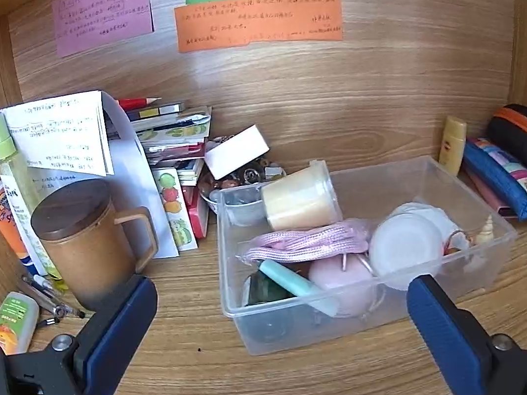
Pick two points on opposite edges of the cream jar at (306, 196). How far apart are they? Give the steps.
Real span ≈ 6.6 cm
Opposite edges: (264, 209), (334, 189)
Span in pixels = √((334 − 264)² + (209 − 189)²) = 73 px
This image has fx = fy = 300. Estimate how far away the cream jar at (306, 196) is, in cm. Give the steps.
Depth = focal length × real span ÷ span in pixels = 300 × 6.6 ÷ 73 = 27.1 cm
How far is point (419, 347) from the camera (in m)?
0.219
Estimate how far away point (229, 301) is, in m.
0.197
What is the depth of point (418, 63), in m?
0.382
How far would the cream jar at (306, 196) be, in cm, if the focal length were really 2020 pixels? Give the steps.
Depth = focal length × real span ÷ span in pixels = 2020 × 6.6 ÷ 73 = 182.6 cm
